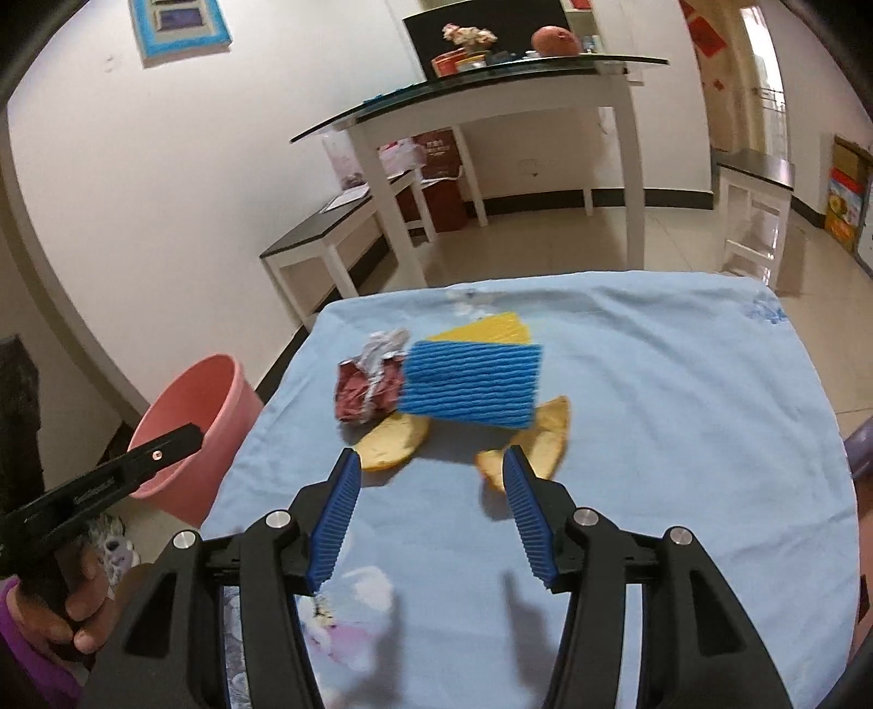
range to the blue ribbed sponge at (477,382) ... 20.0 cm
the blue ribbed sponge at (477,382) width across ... 5.0 cm
